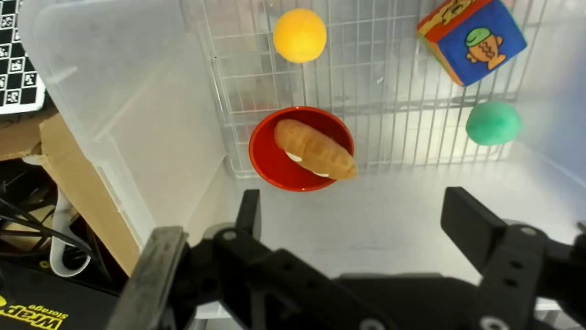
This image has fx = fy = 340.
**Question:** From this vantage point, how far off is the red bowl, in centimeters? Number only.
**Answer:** 55.6

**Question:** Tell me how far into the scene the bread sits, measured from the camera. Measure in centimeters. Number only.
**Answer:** 49.2

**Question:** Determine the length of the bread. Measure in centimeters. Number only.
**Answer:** 14.6

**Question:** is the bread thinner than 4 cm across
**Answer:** nope

